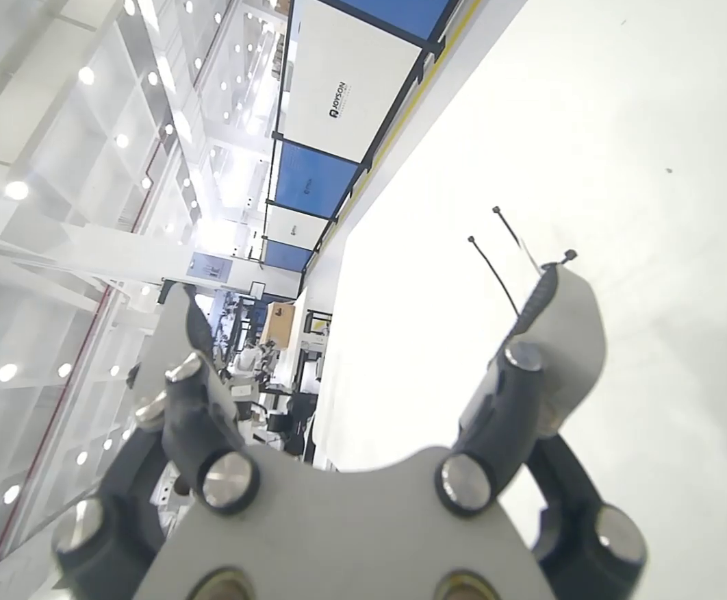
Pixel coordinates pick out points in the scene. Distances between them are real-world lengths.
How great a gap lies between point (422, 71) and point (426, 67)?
0.047m

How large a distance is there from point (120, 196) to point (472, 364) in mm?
5279

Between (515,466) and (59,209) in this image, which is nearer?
(515,466)

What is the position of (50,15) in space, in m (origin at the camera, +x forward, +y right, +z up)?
(2.462, -2.755, 2.519)

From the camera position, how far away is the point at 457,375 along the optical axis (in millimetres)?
327

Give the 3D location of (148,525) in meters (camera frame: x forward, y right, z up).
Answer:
(0.075, -0.047, -0.049)

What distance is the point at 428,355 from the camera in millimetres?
396

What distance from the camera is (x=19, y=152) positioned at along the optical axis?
2.392m

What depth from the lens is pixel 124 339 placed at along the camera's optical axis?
4.833m

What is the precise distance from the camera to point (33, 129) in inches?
95.51

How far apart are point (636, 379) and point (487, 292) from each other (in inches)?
5.62

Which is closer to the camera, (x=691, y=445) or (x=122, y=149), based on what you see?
(x=691, y=445)

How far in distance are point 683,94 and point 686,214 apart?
0.072 m

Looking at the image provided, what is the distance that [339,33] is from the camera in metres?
2.034

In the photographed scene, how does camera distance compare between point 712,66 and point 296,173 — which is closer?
point 712,66

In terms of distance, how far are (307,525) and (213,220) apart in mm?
6102

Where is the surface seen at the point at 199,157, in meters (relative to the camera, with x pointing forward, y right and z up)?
(4.872, -2.712, 2.380)

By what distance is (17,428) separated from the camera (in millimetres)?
3693

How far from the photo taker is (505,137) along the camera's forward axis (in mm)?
301

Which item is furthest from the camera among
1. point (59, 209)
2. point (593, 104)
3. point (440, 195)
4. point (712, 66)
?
point (59, 209)

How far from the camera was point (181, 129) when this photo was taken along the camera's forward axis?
175.15 inches

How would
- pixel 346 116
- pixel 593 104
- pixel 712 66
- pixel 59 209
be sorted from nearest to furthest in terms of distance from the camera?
pixel 712 66
pixel 593 104
pixel 346 116
pixel 59 209

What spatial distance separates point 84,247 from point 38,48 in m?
1.904
